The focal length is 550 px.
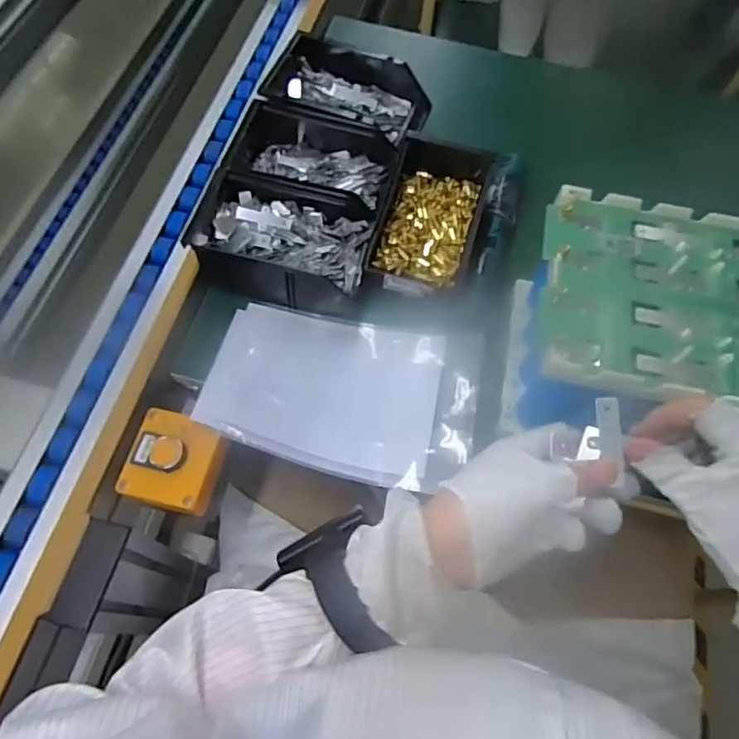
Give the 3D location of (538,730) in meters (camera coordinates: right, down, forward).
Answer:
(0.081, 0.172, 0.263)

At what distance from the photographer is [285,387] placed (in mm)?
534

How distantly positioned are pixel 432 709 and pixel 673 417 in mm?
209

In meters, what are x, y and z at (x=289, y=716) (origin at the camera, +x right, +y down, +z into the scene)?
(-0.037, 0.161, 0.256)

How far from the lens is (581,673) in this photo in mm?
436

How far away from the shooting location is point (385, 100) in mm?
678

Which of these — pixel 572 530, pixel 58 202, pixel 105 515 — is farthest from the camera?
pixel 58 202

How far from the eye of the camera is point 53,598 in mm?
427

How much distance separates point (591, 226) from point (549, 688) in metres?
0.355

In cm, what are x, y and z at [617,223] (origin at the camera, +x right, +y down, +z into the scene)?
(21.0, -12.3, 46.6)

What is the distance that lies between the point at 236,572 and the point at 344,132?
1.587ft

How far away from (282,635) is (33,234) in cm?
95.4

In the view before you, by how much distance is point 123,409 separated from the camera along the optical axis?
49.9cm

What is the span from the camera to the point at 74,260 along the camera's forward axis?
104.6cm

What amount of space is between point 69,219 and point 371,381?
0.795m

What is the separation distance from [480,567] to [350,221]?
37.8cm

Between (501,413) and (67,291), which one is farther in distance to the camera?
(67,291)

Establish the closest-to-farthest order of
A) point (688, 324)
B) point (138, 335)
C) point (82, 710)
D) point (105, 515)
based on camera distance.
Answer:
point (82, 710) → point (688, 324) → point (105, 515) → point (138, 335)

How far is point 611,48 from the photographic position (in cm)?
145.5

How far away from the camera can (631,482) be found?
339 millimetres

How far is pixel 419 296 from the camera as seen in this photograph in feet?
1.862

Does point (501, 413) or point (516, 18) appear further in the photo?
point (516, 18)

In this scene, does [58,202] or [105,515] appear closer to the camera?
[105,515]
